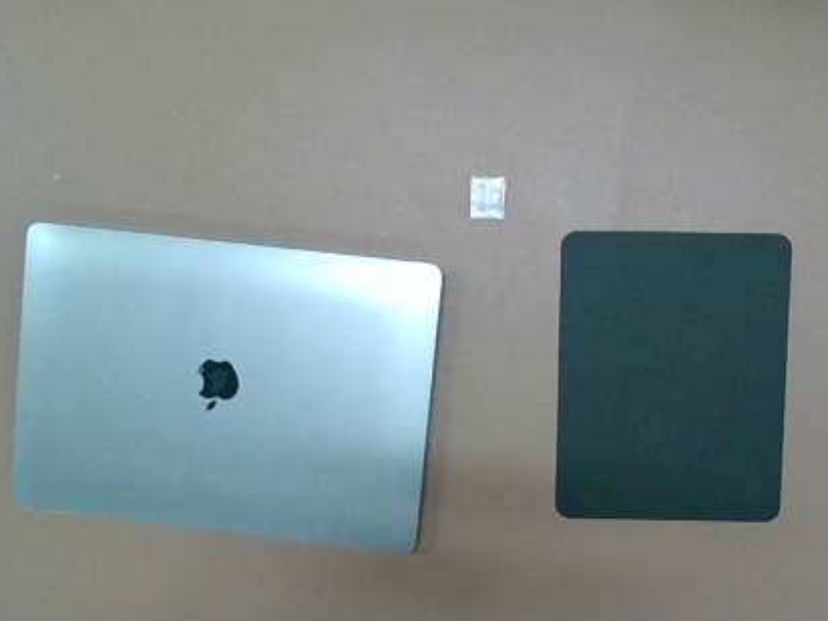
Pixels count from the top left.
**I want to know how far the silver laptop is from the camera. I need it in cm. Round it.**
56

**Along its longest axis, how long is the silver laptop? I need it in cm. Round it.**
30

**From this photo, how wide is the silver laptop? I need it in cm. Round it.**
21

